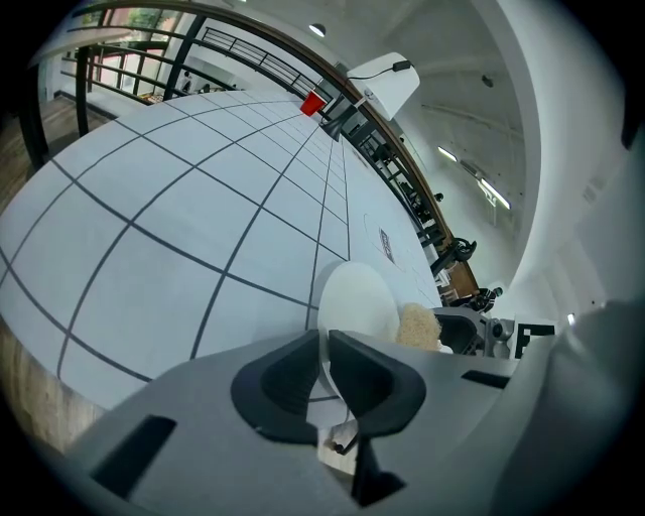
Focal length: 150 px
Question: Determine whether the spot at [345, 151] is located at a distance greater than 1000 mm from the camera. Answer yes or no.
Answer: no

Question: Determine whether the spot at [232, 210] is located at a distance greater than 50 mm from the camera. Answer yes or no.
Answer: yes

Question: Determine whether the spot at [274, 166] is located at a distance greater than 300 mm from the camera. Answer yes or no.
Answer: no

